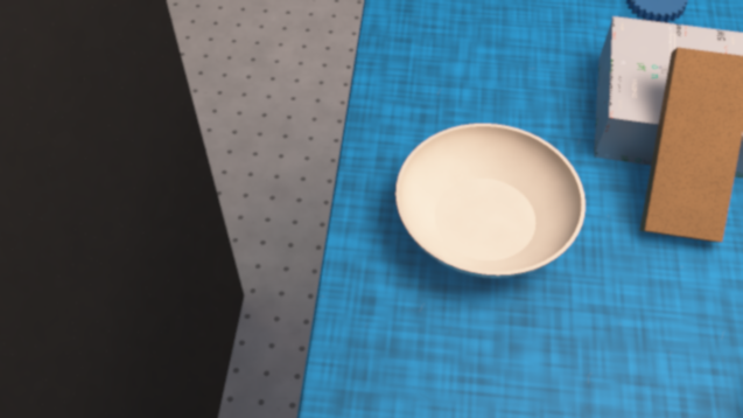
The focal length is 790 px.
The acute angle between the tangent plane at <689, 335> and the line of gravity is 90 deg.
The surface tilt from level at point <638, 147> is 90 deg.
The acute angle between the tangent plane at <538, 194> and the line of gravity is 57 deg.
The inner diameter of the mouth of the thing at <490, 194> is 11.9 cm.
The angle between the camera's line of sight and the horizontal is 54 deg.
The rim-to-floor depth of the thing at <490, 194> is 2.6 cm.
